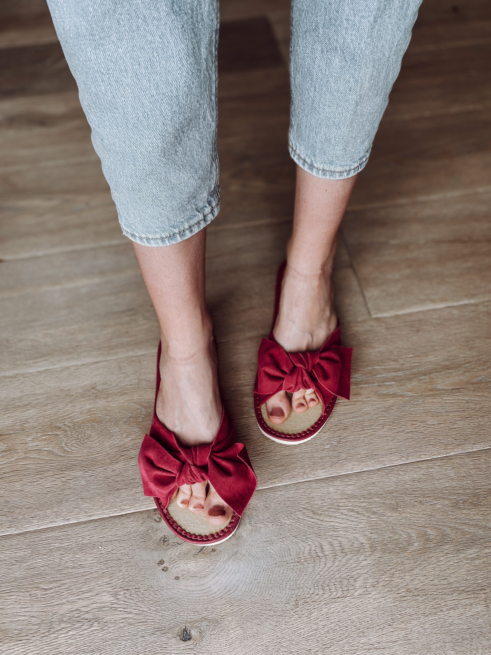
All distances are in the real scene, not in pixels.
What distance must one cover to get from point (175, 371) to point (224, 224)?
1.49 feet

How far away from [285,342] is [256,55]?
99cm

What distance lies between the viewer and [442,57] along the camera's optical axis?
1398mm

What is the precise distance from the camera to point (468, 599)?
0.65 meters

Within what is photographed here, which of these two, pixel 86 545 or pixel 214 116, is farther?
pixel 86 545

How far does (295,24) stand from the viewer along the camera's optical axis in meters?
0.59

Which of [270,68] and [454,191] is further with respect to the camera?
[270,68]

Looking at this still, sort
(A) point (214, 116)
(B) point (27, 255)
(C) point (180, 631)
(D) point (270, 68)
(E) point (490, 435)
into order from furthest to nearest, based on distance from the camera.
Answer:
(D) point (270, 68) > (B) point (27, 255) > (E) point (490, 435) > (C) point (180, 631) > (A) point (214, 116)

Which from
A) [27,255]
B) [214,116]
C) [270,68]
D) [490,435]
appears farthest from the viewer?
[270,68]

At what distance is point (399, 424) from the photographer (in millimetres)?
803

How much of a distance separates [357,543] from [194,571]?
0.74ft

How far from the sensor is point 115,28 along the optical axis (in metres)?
0.44

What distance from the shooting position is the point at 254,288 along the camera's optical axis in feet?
3.22

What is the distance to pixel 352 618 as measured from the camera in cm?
64

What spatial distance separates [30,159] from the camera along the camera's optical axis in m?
1.21

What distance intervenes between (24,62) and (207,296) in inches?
40.2

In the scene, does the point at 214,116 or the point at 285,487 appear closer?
the point at 214,116

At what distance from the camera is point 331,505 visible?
0.73 metres

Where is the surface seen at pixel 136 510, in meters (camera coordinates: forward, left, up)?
(0.73, 0.16, -0.27)

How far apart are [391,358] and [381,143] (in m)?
0.60

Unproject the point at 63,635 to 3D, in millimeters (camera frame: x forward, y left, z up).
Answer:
(637, 229, -387)

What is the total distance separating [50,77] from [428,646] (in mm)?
1549

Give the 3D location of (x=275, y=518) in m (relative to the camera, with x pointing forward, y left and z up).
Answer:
(0.72, -0.04, -0.27)
